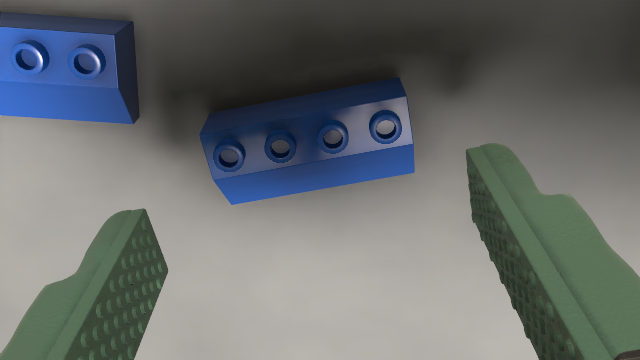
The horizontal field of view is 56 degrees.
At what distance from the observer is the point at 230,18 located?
0.604 feet

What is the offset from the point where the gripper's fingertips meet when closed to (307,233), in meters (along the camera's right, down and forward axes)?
(-0.002, 0.011, 0.066)

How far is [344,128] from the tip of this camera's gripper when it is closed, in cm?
3.5

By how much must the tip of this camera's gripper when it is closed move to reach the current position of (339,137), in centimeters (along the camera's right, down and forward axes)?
(0.9, -2.1, 2.8)

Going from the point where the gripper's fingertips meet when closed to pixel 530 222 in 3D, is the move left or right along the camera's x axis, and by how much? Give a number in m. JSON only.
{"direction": "right", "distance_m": 0.041}

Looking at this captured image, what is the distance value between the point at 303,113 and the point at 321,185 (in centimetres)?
3.1

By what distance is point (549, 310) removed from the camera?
91 mm

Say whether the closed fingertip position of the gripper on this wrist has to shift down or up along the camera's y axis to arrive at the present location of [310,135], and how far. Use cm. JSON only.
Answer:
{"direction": "up", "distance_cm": 2.2}

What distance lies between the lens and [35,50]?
0.542 feet

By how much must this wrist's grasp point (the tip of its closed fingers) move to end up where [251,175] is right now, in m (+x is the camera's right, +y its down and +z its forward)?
(-0.019, -0.010, 0.035)

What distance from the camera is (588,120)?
0.652ft

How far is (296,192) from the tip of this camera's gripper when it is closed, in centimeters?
5.0

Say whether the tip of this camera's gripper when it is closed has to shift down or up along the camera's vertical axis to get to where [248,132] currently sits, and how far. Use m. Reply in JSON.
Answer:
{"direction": "up", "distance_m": 0.023}

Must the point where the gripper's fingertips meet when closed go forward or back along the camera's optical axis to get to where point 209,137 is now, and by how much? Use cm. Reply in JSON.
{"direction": "forward", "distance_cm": 2.9}

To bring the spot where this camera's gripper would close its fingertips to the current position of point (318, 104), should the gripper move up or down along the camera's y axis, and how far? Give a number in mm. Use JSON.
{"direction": "up", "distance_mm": 31}

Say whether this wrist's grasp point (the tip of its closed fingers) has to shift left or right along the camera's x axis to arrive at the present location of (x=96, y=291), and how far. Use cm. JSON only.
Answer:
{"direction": "left", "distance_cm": 4.2}

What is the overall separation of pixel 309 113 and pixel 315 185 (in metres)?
0.030

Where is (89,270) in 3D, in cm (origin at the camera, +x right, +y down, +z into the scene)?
(-4.9, 1.9, 12.7)

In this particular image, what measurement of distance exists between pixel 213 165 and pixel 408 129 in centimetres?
6.1

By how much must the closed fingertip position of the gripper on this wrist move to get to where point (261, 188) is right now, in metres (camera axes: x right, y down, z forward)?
(-0.017, -0.005, 0.044)
